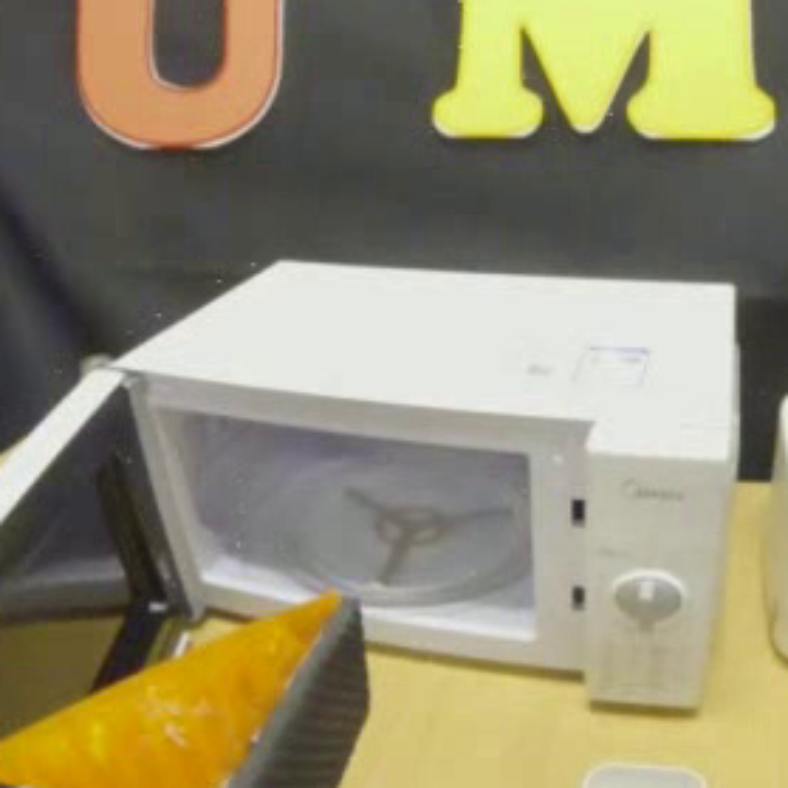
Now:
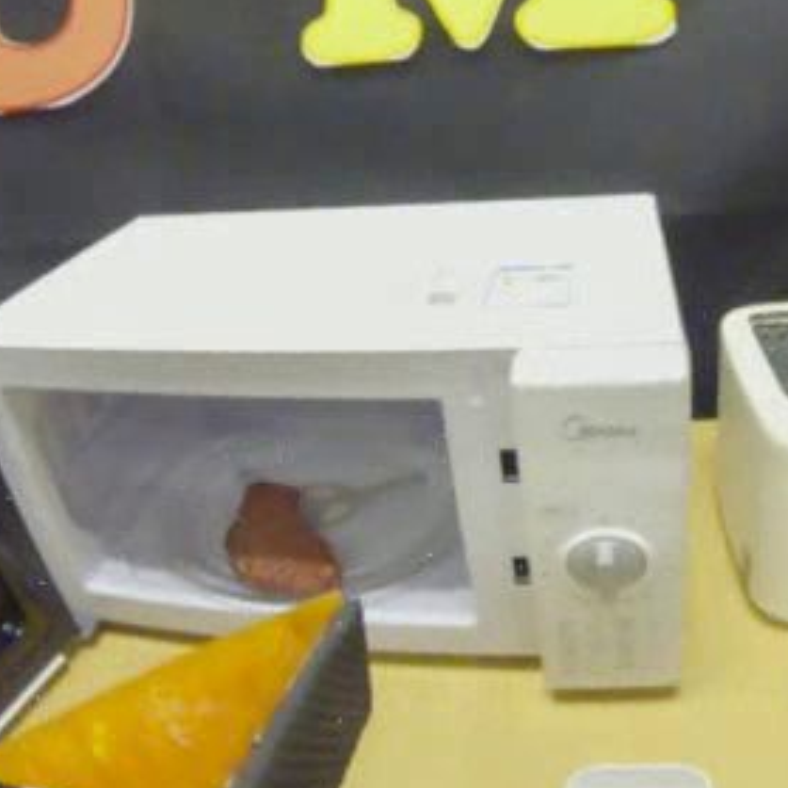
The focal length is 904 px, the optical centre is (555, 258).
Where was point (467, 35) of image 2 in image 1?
[583, 119]
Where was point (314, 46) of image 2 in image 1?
[445, 117]
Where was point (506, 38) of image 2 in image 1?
[619, 124]
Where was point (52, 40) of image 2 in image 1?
[205, 87]
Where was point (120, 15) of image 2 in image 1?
[269, 70]
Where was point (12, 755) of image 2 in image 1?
on the gripper
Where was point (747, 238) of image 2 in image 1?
out of view
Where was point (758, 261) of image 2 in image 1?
out of view
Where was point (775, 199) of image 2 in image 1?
out of view
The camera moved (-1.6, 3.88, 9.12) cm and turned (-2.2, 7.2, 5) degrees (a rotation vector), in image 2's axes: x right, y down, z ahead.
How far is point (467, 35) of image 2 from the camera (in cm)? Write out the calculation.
Match in image 1: (583, 119)
Lens distortion: too large to triangulate
Estimated depth ≈ 83.0 cm
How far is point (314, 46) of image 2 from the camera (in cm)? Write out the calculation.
Match in image 1: (445, 117)
Lens distortion: too large to triangulate
Estimated depth ≈ 81.4 cm
